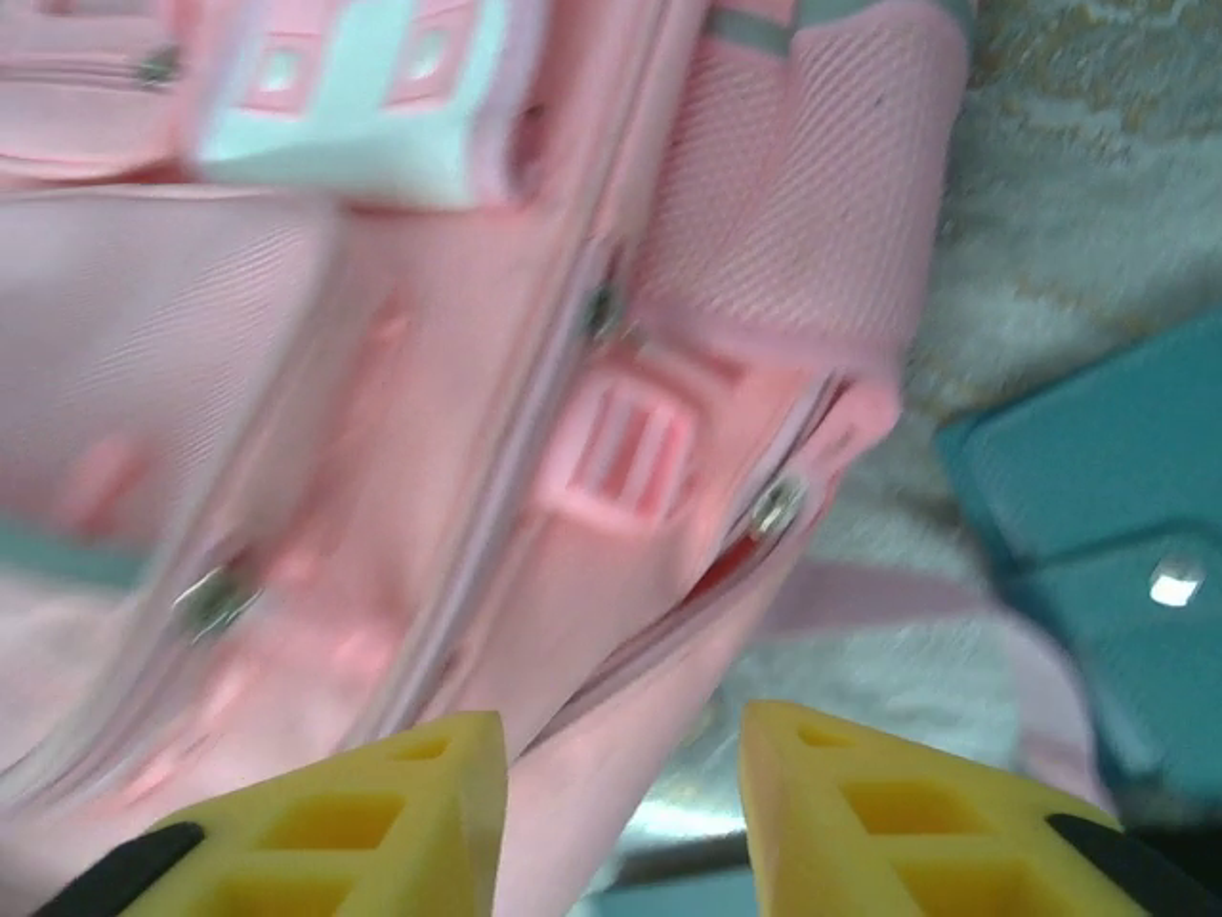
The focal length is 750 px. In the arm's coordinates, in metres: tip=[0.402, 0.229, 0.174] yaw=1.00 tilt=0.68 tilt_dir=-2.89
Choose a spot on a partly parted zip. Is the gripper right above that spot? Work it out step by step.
Partly parted zip: at (779, 505)
Going straight down, the gripper lands at: (876, 571)
Gap right in the picture ≈ -0.009 m
Gap up in the picture ≈ 0.024 m
Picture right, in the arm's axes = (cos(yaw), sin(yaw)) = (cos(1.00), sin(1.00)) = (0.540, 0.841)
Picture up, in the arm's axes = (-sin(yaw), cos(yaw)) = (-0.841, 0.540)
Move = gap right × picture right + gap up × picture up = -0.009 × (0.540, 0.841) + 0.024 × (-0.841, 0.540) = (-0.025, 0.005) m
Goal = tip + move = (0.402, 0.229) + (-0.025, 0.005) = (0.377, 0.234) m
Length of the move = √((-0.025)² + 0.005²) = 0.025 m
Lined up (within 0.02 m)? 0.025 ≥ 0.02, so no
